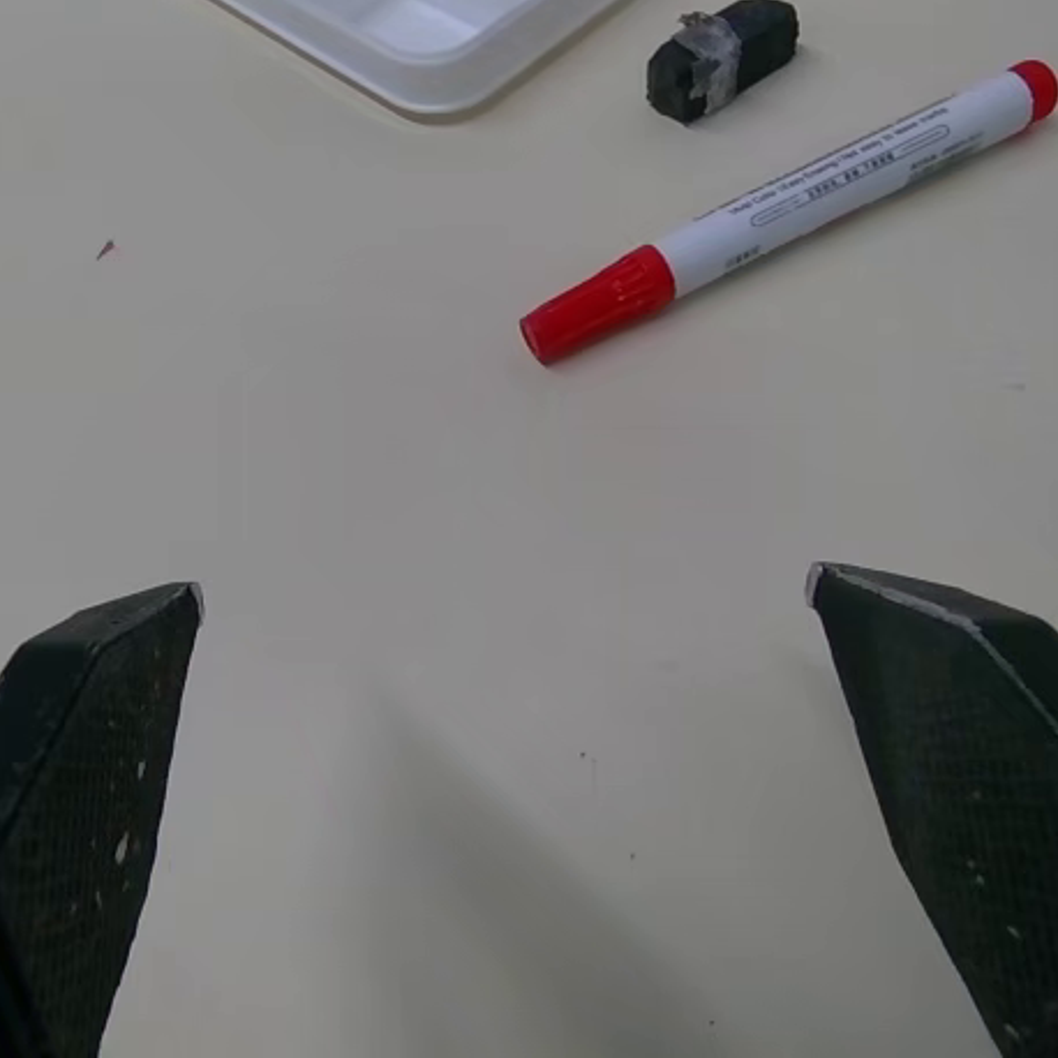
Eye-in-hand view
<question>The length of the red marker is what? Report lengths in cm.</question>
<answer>13.7 centimetres</answer>
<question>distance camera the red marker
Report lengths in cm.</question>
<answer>20.1 centimetres</answer>
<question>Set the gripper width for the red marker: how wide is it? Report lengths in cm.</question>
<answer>1.5 centimetres</answer>
